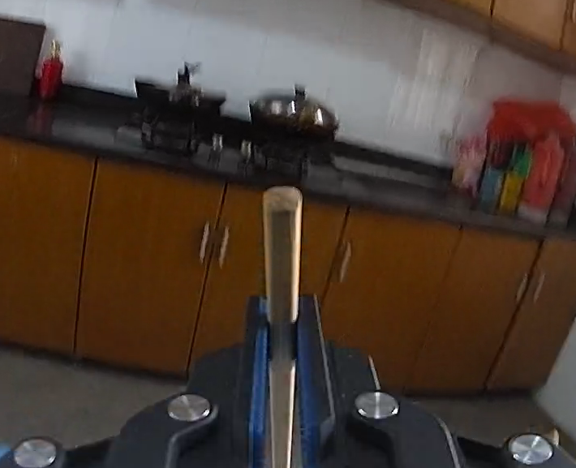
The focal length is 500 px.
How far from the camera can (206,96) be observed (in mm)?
1500

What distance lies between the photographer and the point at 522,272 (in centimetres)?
174.5

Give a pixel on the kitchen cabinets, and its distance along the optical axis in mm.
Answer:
(24,244), 1365 mm

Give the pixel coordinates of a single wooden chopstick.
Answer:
[281,244]

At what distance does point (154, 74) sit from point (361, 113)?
864 mm

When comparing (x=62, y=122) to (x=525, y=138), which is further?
(x=525, y=138)

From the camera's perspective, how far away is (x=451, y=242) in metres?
1.638

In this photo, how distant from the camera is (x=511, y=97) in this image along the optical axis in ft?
7.018

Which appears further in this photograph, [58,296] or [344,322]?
[344,322]

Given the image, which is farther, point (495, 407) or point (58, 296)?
point (495, 407)

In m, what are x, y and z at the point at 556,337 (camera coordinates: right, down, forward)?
(1.155, 0.471, 1.908)

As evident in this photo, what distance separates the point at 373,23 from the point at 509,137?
777 millimetres

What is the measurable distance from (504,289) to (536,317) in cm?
25.1

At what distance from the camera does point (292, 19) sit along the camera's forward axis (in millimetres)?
1854

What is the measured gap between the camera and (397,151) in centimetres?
211.3

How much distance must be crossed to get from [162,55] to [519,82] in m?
1.633

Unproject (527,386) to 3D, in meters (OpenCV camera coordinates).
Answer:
(1.064, 0.700, 1.975)

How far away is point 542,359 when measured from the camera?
1935 mm

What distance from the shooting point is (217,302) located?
154.7cm
